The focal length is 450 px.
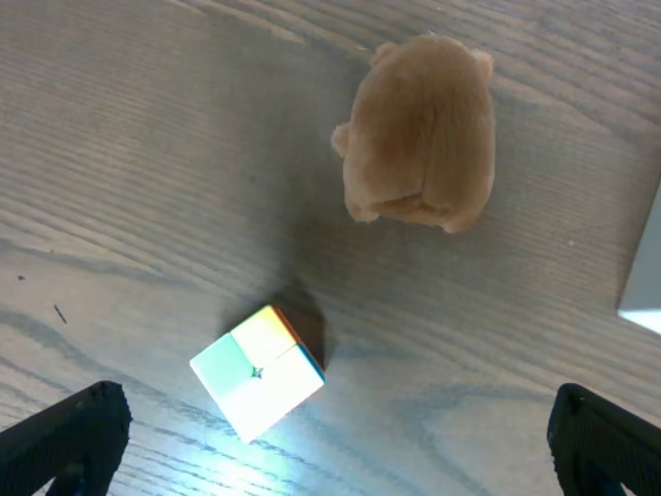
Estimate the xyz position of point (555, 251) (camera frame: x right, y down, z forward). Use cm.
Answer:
(14.7, 0.2, 29.0)

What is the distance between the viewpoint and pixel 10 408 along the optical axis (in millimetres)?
266

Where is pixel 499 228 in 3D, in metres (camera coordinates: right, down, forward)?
(0.111, -0.013, 0.292)

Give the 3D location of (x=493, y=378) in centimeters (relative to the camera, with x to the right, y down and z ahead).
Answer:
(10.1, 8.0, 27.5)

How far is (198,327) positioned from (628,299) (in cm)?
26.9

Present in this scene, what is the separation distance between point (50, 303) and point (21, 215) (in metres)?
0.06

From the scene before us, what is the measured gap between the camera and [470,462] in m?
0.27

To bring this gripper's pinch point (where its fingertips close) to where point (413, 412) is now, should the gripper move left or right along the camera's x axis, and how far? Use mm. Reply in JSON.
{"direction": "right", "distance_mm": 51}

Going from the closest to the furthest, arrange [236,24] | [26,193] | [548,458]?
1. [548,458]
2. [26,193]
3. [236,24]

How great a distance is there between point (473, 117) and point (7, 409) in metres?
0.31

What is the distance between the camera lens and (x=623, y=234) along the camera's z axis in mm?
293

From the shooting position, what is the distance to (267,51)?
0.31 m

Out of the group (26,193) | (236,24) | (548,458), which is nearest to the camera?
(548,458)

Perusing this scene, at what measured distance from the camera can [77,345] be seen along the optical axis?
10.77 inches

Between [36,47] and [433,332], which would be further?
[36,47]

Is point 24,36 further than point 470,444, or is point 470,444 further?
point 24,36

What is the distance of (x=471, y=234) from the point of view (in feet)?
0.95

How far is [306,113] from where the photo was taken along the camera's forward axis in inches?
11.93

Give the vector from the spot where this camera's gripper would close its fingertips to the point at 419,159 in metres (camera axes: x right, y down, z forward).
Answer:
(0.045, -0.078, 0.128)

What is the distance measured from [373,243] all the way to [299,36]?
0.16 m

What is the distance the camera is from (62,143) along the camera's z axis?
0.970 feet

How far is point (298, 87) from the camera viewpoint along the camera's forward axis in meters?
0.31

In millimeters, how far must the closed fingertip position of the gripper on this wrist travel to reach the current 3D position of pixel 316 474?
196

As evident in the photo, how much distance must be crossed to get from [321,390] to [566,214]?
7.74 inches

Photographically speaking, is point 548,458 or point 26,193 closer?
point 548,458

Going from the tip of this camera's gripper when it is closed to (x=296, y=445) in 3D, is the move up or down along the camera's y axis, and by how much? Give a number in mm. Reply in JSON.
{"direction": "down", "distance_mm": 84}
